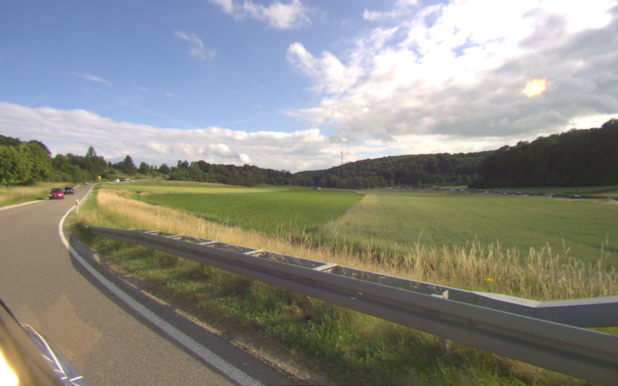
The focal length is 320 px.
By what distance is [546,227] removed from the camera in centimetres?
4654

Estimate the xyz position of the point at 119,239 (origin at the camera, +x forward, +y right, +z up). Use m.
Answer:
(8.19, -4.72, -1.19)

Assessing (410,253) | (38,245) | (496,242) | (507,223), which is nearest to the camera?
(38,245)

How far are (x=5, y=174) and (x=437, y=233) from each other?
8866 centimetres

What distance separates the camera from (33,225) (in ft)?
55.7

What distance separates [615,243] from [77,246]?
140 ft

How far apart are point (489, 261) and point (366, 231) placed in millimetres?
11413

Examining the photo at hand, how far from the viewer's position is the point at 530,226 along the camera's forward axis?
1799 inches

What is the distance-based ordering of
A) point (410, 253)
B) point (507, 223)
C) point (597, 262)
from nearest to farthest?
point (410, 253) < point (597, 262) < point (507, 223)

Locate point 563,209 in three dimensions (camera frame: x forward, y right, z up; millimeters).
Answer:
(73766, 59569, -4031)

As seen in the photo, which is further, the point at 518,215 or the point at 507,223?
the point at 518,215

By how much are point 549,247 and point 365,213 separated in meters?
24.8

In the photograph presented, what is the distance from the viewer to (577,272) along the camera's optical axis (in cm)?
1929

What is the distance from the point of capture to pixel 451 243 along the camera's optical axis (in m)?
26.4

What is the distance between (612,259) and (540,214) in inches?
2155

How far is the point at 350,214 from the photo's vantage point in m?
46.6

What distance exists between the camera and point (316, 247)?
22.7m

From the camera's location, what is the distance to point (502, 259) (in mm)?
21444

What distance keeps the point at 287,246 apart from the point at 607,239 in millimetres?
36418

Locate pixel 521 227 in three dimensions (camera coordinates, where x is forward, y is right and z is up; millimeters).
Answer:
(45707, 30955, -4941)

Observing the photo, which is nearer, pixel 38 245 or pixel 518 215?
pixel 38 245

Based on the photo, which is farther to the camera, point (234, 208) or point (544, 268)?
point (234, 208)

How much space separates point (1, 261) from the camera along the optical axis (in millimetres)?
7773
